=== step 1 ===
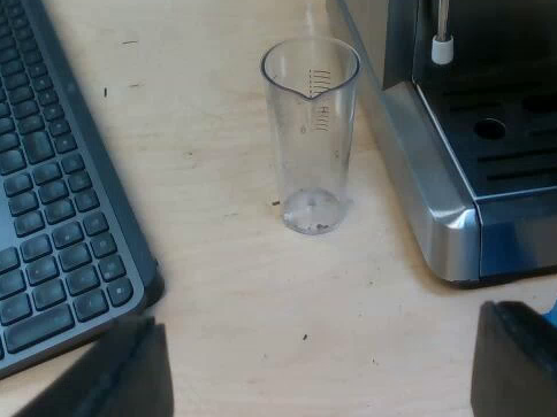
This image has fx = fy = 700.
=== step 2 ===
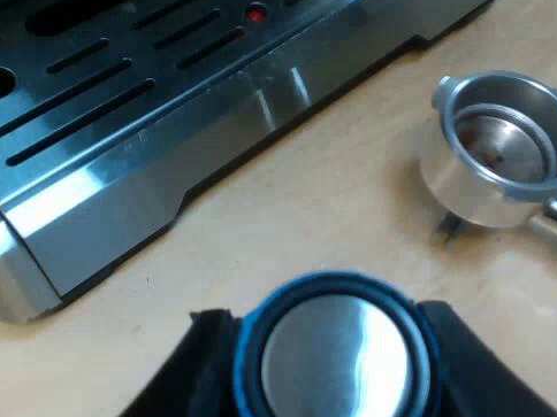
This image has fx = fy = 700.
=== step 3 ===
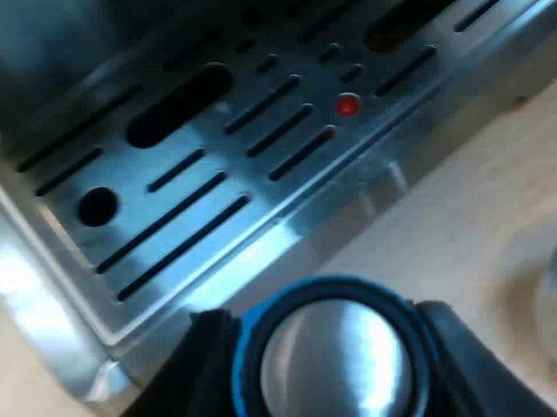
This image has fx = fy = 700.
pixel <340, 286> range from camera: 8.7 centimeters
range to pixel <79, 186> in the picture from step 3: 30.3 centimeters
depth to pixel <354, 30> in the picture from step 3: 32.4 centimeters
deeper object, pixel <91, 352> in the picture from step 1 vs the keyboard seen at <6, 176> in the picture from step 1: The keyboard seen at <6, 176> in the picture from step 1
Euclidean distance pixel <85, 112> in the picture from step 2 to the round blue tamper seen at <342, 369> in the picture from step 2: 22.2 centimeters
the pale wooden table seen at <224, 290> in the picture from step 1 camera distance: 41.0 centimeters
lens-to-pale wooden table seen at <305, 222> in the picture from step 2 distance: 32.4 centimeters
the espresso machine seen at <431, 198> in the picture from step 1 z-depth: 38.0 centimeters
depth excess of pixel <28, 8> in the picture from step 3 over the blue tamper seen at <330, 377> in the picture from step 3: 19.4 centimeters
